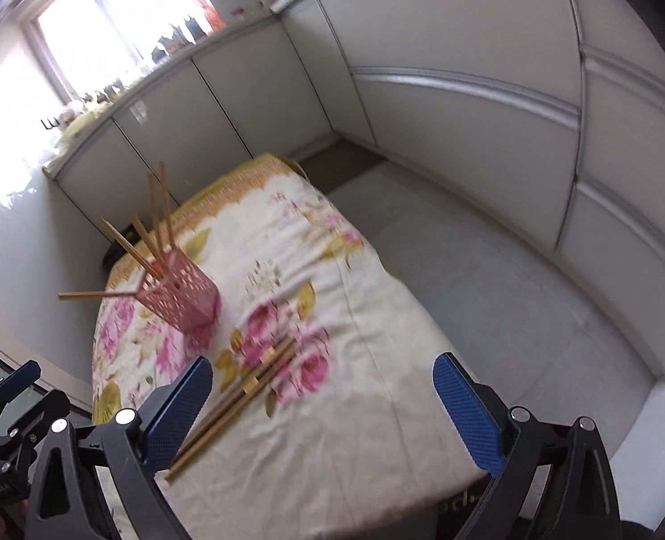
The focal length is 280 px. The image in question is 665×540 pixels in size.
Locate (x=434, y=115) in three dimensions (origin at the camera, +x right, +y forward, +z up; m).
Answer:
(0.255, 0.574, 0.386)

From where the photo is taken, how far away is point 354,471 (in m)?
0.185

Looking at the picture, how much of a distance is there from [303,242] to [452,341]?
0.378m

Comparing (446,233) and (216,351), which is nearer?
(216,351)

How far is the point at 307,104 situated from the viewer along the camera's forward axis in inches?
43.48

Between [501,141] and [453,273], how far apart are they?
33.7 centimetres

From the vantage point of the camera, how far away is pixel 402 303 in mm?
273

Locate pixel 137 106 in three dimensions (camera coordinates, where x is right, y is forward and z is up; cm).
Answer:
(-77.9, 75.4, 67.8)

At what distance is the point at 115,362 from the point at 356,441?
485mm

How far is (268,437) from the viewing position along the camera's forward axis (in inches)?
9.04

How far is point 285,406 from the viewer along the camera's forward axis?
0.247 metres

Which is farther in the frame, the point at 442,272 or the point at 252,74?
the point at 252,74

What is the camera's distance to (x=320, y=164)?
1.219 metres

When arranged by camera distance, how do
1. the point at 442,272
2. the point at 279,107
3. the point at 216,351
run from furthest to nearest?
the point at 279,107 → the point at 442,272 → the point at 216,351

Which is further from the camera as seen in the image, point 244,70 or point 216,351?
point 244,70

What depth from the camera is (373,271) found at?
314 millimetres

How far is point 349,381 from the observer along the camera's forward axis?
0.242 meters

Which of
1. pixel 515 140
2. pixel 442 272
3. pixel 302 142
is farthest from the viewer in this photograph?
pixel 302 142

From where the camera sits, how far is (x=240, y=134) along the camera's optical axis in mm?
1062

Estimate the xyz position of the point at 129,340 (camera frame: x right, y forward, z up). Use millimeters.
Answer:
(-393, 416, -133)

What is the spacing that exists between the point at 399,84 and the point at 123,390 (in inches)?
36.21

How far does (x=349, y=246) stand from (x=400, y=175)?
71.3 centimetres

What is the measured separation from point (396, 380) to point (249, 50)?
1246 millimetres
